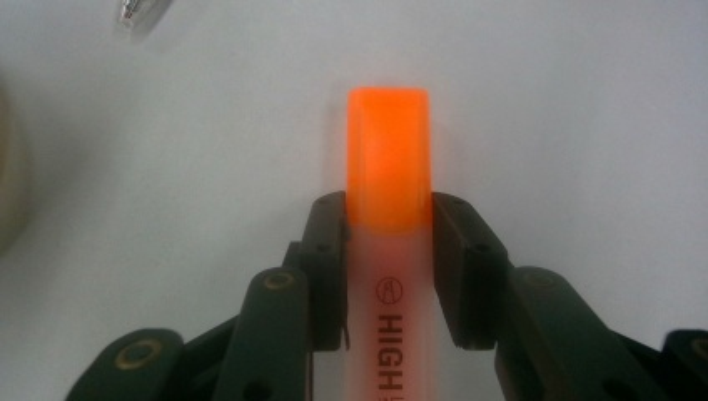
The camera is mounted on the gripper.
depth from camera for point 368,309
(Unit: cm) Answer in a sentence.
That's 8.1 centimeters.
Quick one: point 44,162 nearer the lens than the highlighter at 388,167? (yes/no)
No
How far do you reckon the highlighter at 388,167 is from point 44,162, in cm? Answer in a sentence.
The distance is about 10.2 centimeters.
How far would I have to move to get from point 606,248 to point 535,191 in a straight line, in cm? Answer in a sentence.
The distance is about 3.1 centimeters.
